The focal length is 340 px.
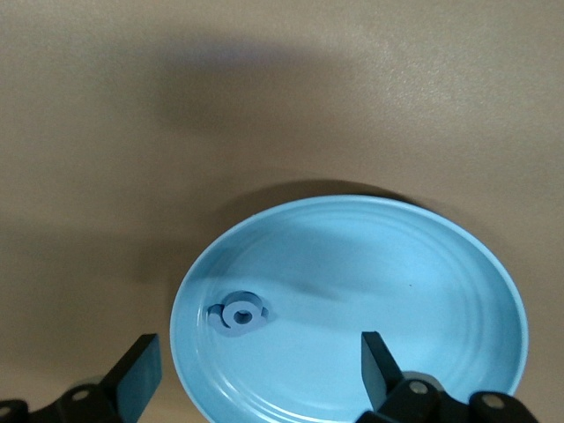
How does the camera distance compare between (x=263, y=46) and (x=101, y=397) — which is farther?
(x=263, y=46)

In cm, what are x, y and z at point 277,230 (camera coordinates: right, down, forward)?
(-0.4, 0.9, 18.5)

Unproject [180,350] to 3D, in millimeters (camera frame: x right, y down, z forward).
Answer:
(-62, 82, 203)

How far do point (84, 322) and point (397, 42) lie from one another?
255mm

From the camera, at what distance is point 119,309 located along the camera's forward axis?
0.22 m

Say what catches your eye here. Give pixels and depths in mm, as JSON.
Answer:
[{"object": "small blue letter", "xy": [241, 315], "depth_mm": 210}, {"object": "blue plate", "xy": [369, 300], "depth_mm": 202}]

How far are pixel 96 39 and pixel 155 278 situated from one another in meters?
0.14

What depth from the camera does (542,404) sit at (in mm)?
221

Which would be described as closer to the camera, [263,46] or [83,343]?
[263,46]

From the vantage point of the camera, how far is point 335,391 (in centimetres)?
22.8

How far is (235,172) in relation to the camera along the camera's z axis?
0.603 feet

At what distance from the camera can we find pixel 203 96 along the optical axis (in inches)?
6.74

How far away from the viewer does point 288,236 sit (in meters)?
0.19

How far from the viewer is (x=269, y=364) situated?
0.23 metres

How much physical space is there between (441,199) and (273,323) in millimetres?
123

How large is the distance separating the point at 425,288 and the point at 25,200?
0.24 metres

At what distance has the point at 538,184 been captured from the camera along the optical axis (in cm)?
17.2

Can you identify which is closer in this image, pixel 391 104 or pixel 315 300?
pixel 391 104
